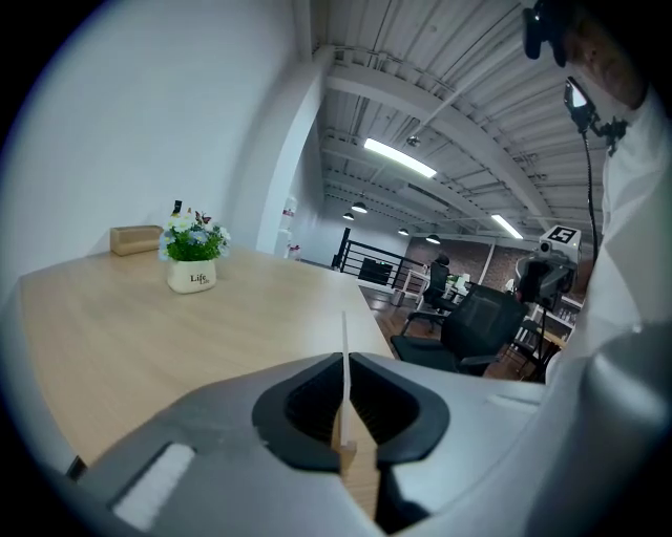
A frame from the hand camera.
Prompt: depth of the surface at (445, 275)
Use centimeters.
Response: Its depth is about 228.9 cm.

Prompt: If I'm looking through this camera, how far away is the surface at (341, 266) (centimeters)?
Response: About 341.4 cm from the camera.

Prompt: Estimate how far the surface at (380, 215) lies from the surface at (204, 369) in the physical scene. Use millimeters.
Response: Roughly 4684 mm.

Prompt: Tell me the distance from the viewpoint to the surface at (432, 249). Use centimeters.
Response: Somewhere near 439.2 cm.

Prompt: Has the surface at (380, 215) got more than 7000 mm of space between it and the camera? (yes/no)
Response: no

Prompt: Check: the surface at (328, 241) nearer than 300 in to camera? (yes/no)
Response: yes

